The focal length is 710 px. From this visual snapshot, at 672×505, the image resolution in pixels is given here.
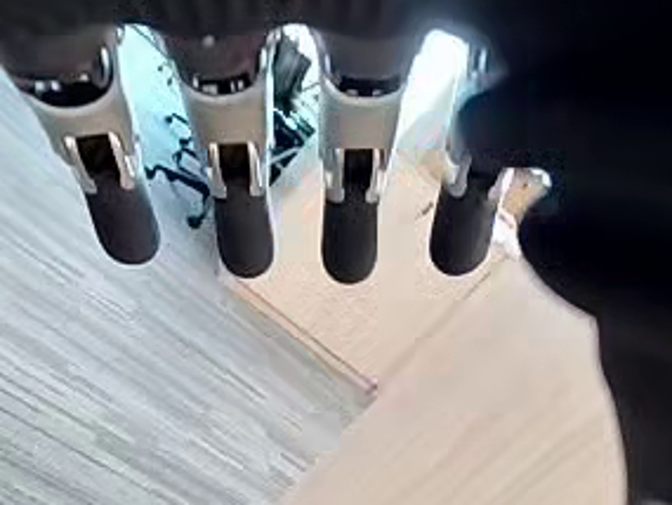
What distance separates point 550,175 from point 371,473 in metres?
0.70

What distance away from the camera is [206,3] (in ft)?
0.24

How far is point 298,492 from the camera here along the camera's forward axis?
79.8 centimetres

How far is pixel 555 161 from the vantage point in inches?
2.25

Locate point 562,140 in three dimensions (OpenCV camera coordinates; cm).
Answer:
(1.7, -0.8, 5.6)

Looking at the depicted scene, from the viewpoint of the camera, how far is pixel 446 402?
2.296ft

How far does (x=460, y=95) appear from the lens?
0.07 m

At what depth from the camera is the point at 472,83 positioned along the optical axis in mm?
63

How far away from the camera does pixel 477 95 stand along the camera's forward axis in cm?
6.2

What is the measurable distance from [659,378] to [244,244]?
14.4 cm

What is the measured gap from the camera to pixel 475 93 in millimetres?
62

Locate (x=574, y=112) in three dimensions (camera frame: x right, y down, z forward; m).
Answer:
(0.017, -0.009, 0.054)

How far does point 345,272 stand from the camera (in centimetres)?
18.7

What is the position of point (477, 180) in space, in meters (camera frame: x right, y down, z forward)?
(0.028, -0.013, 0.145)
